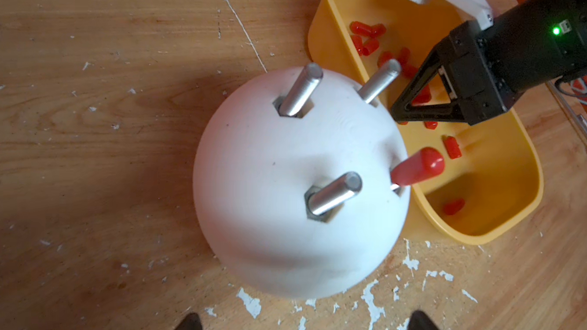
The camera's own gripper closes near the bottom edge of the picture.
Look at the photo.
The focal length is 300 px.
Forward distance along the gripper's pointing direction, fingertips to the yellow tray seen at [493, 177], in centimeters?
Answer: 19.5 cm
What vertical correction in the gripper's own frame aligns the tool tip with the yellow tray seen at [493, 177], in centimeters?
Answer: 6.1 cm down
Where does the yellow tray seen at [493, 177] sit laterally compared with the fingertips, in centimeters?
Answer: 19.0 cm to the right
